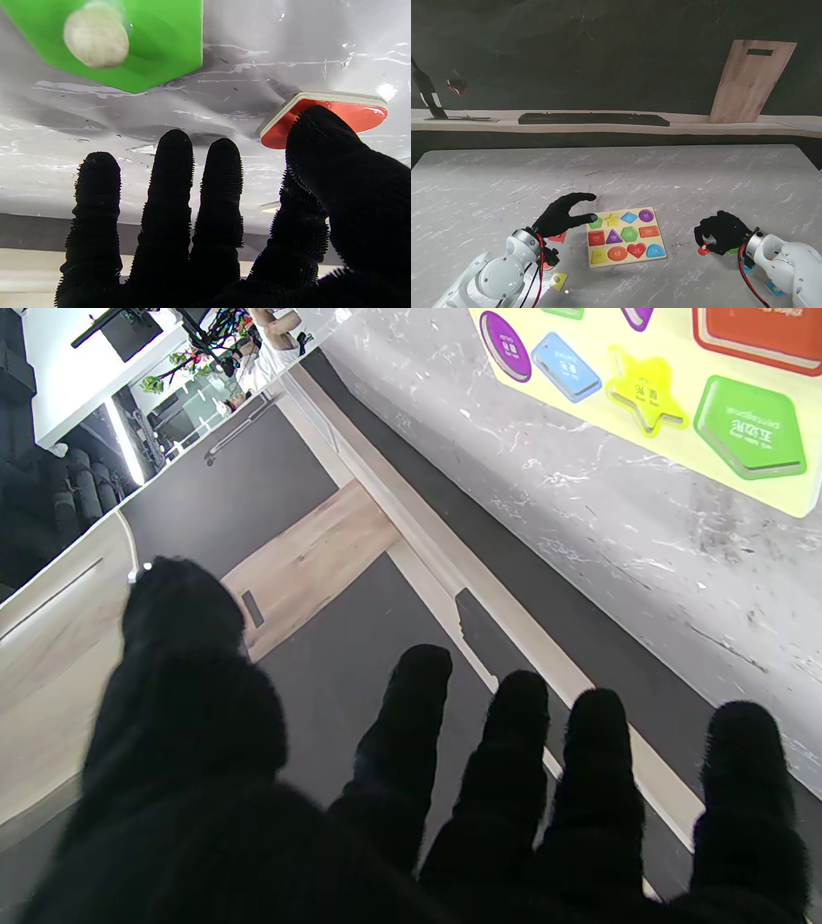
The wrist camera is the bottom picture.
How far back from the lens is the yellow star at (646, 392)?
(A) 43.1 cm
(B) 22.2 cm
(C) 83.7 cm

(B) 22.2 cm

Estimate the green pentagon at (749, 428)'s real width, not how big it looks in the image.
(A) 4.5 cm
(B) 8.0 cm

(A) 4.5 cm

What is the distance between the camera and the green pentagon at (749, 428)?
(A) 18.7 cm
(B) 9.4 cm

(A) 18.7 cm

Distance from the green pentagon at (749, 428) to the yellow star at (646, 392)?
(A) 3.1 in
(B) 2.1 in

(B) 2.1 in

